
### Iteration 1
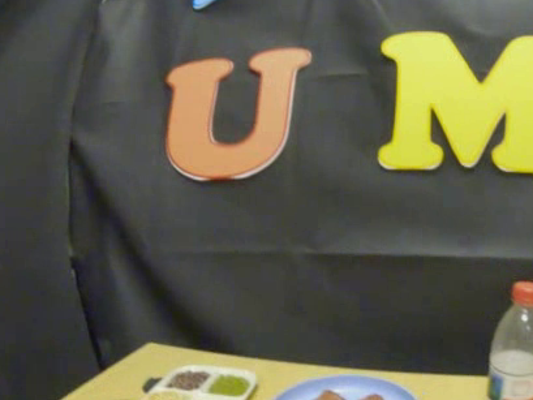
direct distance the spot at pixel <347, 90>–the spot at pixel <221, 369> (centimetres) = 59.1
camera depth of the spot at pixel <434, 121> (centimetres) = 69.6

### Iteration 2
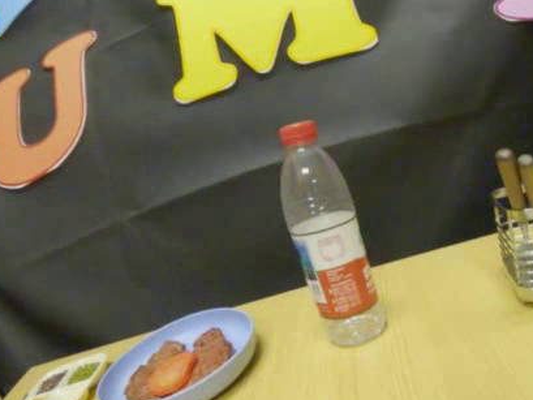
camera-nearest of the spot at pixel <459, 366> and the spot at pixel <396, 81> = spot at pixel <459, 366>
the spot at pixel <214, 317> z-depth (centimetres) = 50.4
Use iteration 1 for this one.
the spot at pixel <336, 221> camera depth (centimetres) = 75.1
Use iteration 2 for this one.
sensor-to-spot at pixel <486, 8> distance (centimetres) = 60.2
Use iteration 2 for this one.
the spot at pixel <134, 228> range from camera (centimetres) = 73.1
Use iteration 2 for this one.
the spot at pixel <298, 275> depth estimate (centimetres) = 69.2
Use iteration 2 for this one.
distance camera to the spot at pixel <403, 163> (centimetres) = 65.4
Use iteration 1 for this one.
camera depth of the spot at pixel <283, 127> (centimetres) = 79.9
